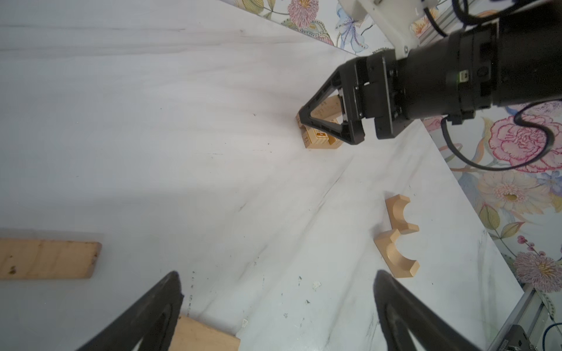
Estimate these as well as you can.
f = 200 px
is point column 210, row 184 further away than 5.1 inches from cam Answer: yep
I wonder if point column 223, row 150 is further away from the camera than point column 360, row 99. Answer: yep
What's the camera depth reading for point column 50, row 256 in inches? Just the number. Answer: 5.7
